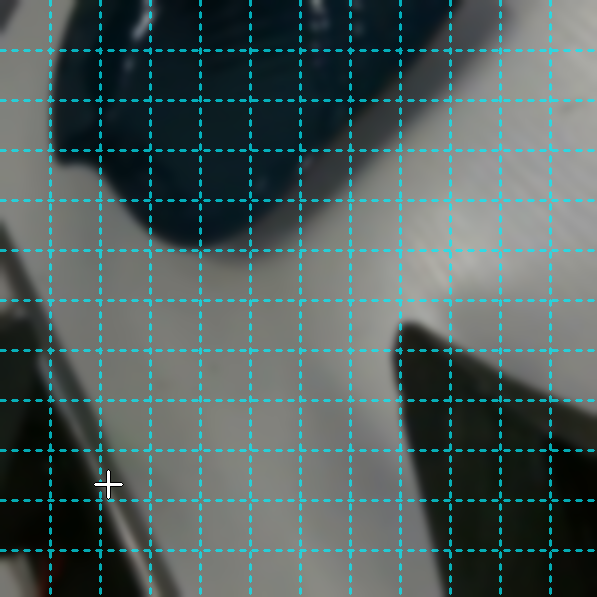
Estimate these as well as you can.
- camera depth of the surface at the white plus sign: 335 millimeters.
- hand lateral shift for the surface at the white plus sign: 62 millimeters to the left.
